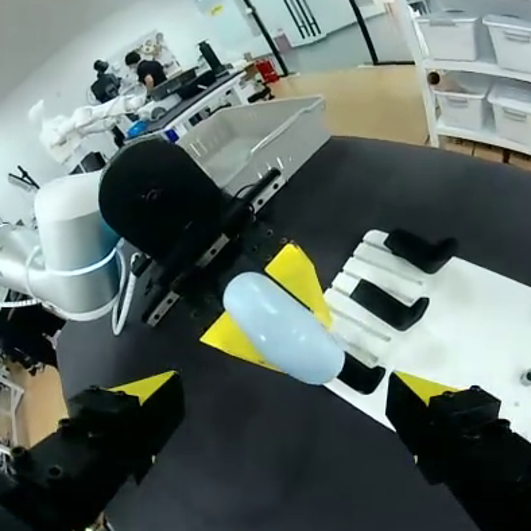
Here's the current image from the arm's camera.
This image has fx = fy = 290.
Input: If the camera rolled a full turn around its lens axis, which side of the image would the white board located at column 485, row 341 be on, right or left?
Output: right
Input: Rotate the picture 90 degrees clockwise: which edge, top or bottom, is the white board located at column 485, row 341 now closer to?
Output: bottom
